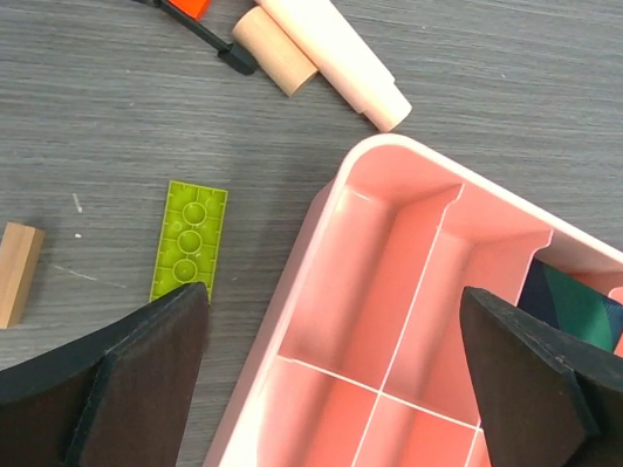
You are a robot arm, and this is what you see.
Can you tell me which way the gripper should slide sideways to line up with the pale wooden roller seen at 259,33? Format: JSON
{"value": "left"}
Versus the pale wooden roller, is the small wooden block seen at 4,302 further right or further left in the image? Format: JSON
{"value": "left"}
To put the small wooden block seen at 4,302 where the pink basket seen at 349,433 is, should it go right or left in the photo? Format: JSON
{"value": "right"}
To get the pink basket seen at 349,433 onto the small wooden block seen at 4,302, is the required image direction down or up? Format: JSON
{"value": "up"}
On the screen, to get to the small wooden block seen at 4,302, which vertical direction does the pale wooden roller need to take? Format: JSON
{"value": "down"}
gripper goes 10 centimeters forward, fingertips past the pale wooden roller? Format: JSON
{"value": false}
